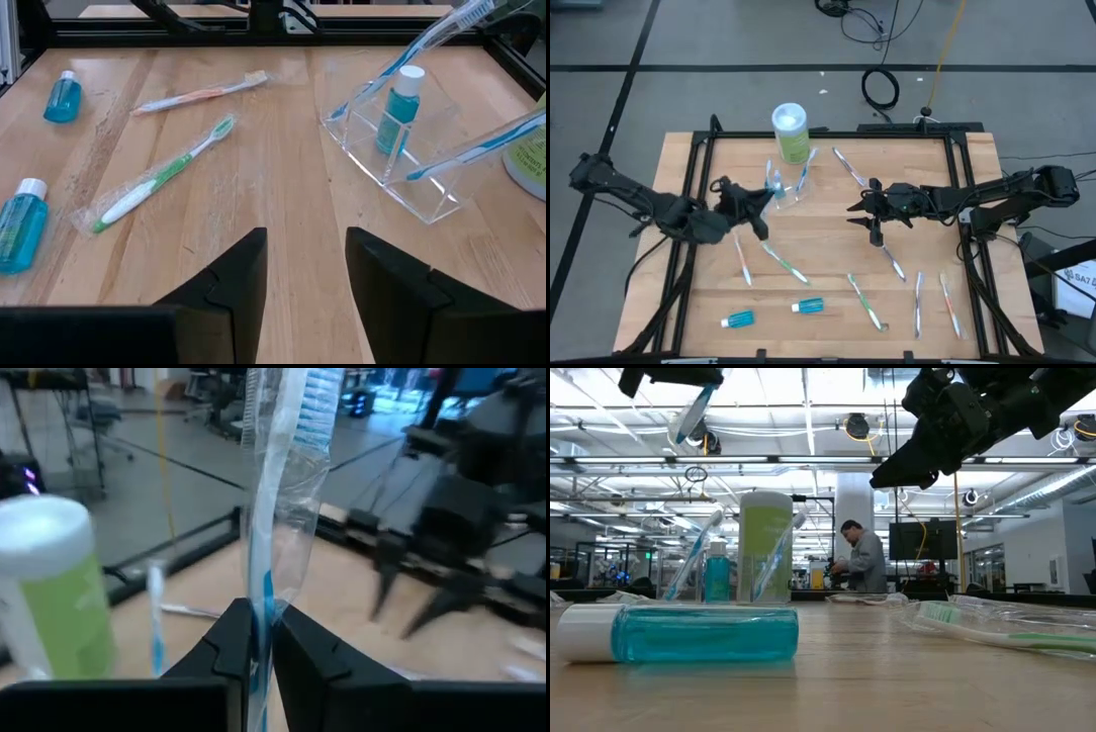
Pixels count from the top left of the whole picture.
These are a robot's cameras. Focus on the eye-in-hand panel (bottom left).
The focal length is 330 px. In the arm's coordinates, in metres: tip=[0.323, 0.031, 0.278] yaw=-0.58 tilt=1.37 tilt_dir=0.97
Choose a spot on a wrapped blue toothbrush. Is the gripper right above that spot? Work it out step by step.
Wrapped blue toothbrush: at (269, 520)
Where the gripper would land: (259, 610)
Offset right in the picture ≈ -0.001 m
Offset up in the picture ≈ 0.004 m
Picture right, in the arm's axes = (cos(yaw), sin(yaw)) = (cos(-0.58), sin(-0.58)) = (0.836, -0.548)
Picture up, in the arm's axes = (-sin(yaw), cos(yaw)) = (0.548, 0.836)
Move = offset right × picture right + offset up × picture up = -0.001 × (0.836, -0.548) + 0.004 × (0.548, 0.836) = (0.001, 0.004) m
Target = tip + move = (0.323, 0.031) + (0.001, 0.004) = (0.324, 0.035) m
Length of the move = √(0.001² + 0.004²) = 0.004 m
Lined up (within 0.02 m)? 0.004 < 0.02, so yes
